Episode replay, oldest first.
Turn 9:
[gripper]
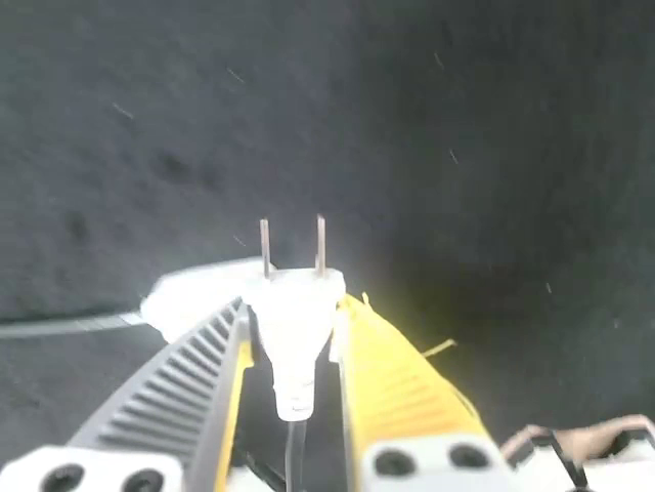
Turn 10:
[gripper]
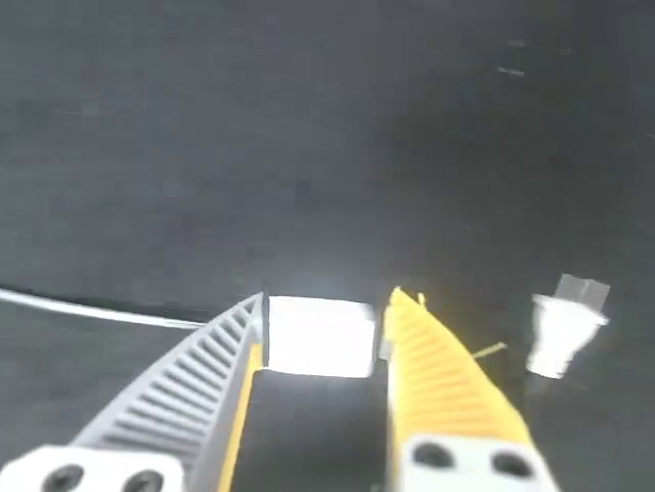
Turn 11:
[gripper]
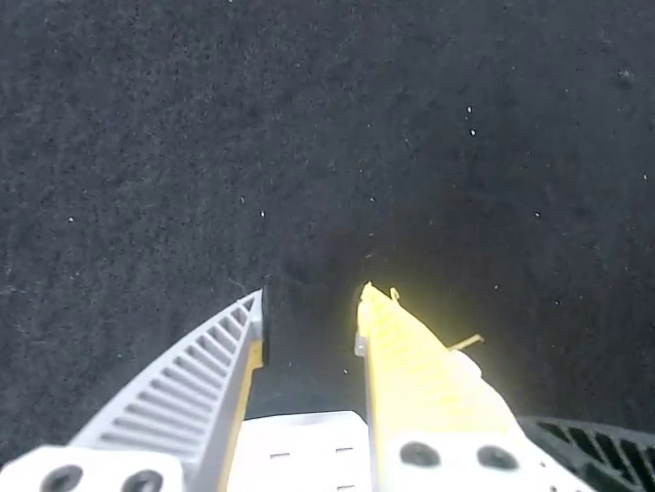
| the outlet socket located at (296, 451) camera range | 6.0in. |
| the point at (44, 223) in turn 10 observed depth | 7.6in. |
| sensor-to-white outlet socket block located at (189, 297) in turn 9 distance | 8.4in. |
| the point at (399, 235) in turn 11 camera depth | 7.4in. |
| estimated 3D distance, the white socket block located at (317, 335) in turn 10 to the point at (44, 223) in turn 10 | 4.9in. |
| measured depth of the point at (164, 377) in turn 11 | 3.7in. |
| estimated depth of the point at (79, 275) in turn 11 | 6.6in. |
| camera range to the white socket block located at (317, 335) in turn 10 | 8.1in. |
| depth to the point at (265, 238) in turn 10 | 8.0in. |
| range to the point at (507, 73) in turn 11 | 8.1in. |
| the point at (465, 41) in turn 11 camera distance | 8.1in. |
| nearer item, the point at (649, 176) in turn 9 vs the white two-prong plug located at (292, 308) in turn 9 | The white two-prong plug located at (292, 308) in turn 9. |
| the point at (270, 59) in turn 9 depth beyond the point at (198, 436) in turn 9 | 3.6in. |
